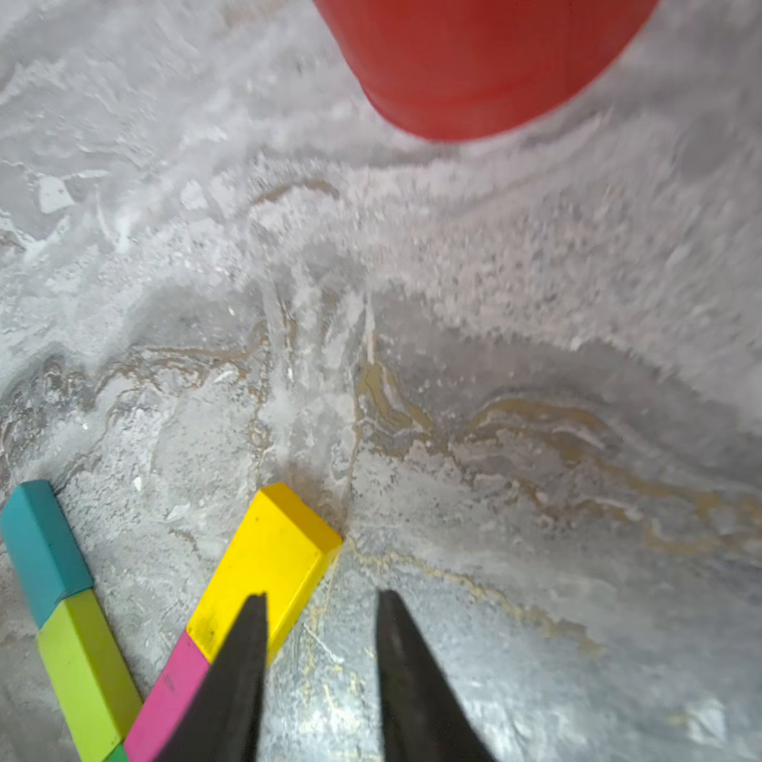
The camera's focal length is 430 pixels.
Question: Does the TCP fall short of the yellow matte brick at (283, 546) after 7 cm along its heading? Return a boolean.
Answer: False

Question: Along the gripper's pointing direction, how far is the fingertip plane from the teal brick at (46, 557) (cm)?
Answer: 8.0 cm

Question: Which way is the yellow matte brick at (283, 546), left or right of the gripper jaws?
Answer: Left

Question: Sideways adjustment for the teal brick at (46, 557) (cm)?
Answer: Left by 13.2 cm

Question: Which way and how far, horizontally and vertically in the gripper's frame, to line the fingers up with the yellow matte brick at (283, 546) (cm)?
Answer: Left by 1.5 cm, down by 2.1 cm

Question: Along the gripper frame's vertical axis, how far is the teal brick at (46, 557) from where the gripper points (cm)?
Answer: Down by 7.3 cm

